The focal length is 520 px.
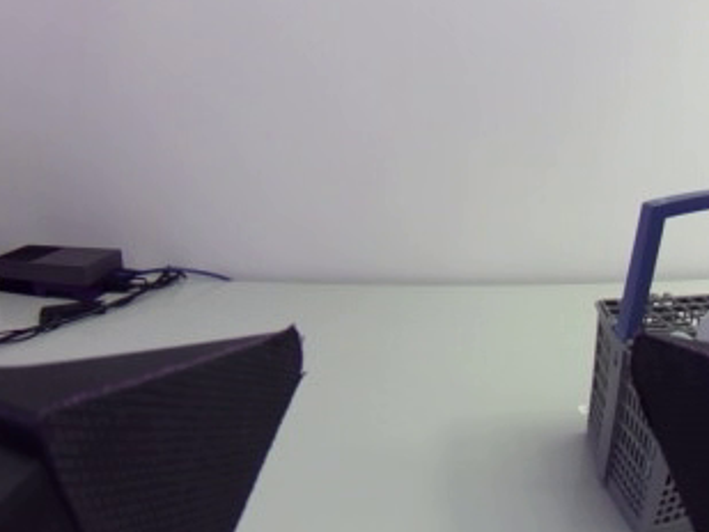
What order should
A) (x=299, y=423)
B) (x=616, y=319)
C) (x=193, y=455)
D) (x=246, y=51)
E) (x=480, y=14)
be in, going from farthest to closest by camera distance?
(x=246, y=51) > (x=480, y=14) > (x=299, y=423) > (x=616, y=319) > (x=193, y=455)

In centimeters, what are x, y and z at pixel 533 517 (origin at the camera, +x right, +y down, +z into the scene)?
(11.1, 17.3, 30.8)

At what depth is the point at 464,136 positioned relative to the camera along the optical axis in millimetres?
741

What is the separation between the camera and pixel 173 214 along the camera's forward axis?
2.781 ft

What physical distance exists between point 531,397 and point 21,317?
0.70 metres

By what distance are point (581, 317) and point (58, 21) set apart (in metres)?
1.02

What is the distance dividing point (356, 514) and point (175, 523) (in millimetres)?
294

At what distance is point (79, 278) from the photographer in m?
0.74

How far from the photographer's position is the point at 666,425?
8.2 cm

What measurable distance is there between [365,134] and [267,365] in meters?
0.70

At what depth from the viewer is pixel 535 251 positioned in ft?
2.54

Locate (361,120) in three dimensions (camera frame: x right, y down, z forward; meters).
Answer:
(0.007, -0.216, 0.757)

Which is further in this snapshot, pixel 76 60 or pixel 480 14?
pixel 76 60

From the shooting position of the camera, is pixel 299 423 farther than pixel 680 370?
Yes

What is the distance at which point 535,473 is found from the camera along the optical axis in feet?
1.16

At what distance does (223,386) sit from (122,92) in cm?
87.2

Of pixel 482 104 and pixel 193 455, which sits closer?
pixel 193 455

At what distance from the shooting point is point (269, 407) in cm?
9.6

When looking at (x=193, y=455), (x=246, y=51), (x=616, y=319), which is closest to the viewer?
(x=193, y=455)

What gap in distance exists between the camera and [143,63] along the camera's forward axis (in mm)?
782

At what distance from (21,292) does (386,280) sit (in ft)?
2.08

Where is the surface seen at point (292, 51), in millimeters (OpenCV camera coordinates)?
(-104, -320, 743)

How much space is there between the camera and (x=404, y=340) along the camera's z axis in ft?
2.01
